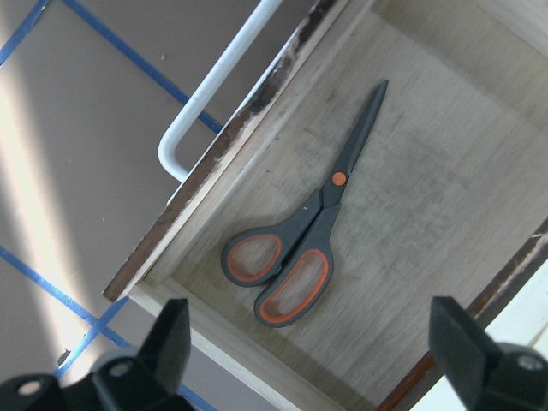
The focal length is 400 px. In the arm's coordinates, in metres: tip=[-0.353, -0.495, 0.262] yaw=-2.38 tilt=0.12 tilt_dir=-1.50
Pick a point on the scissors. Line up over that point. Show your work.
Scissors: pixel (288, 252)
Spot straight below the gripper: (288, 237)
Gap right in the image ≈ 0.000 m
Gap up in the image ≈ -0.011 m
Image right, in the arm's axes = (cos(yaw), sin(yaw)) = (cos(-2.38), sin(-2.38)) = (-0.724, -0.690)
Image up, in the arm's axes = (-sin(yaw), cos(yaw)) = (0.690, -0.724)
Move = gap right · image right + gap up · image up = 0.000 · (-0.724, -0.690) + (-0.011) · (0.690, -0.724) = (-0.008, 0.008) m
Goal = tip + move = (-0.353, -0.495) + (-0.008, 0.008) = (-0.361, -0.487) m
Length of the move = √((-0.008)² + 0.008²) = 0.011 m
Lined up before moving (within 0.02 m)? 0.011 < 0.02, so yes
